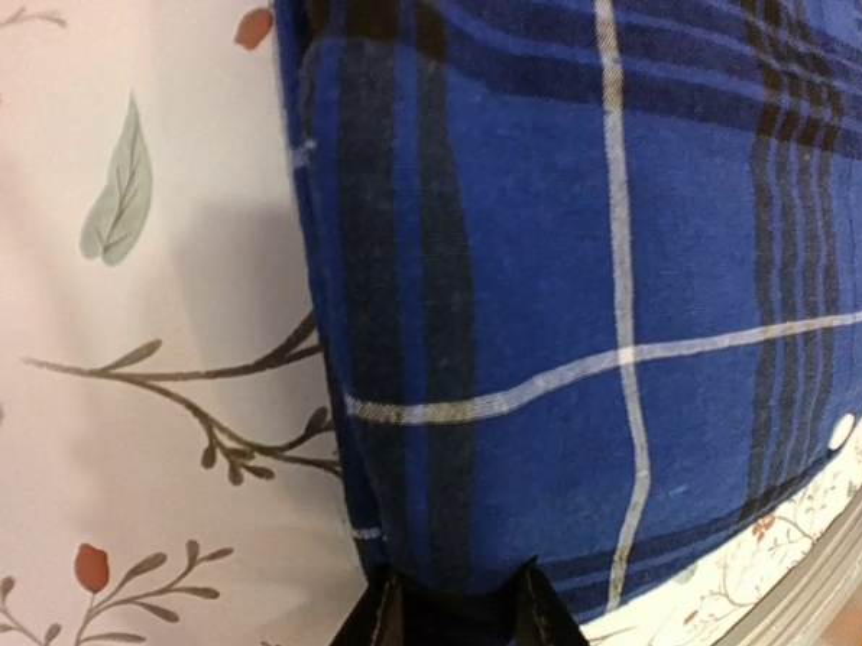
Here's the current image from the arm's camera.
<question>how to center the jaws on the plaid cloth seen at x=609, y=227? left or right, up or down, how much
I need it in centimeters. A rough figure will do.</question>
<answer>I'd say 3 cm right and 7 cm up.</answer>
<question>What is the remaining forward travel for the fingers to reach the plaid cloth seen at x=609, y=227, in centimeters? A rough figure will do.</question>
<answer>About 2 cm.</answer>
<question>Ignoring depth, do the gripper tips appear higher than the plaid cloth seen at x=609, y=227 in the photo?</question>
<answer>No.</answer>
